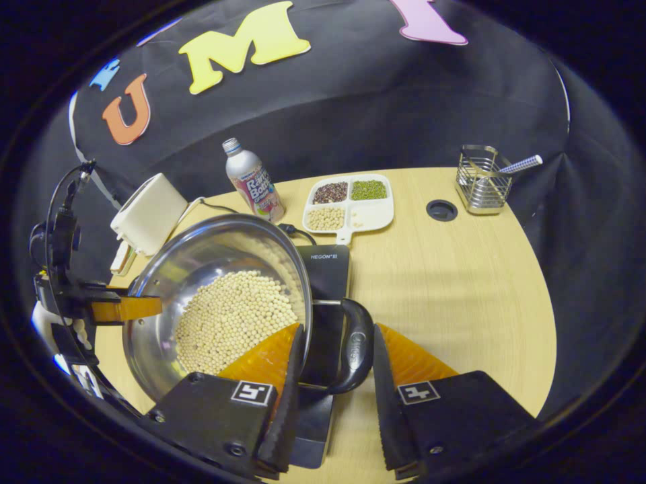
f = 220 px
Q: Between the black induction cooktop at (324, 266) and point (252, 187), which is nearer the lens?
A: The black induction cooktop at (324, 266) is nearer the lens.
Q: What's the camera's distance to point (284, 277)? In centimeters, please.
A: Around 22.5 cm.
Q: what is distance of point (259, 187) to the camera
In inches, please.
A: Somewhere near 14.3 in.
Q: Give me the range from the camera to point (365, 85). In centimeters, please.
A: Looks like 36.3 cm.
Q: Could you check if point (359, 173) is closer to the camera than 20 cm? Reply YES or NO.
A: NO
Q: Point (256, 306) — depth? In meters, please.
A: Roughly 0.231 m from the viewpoint.
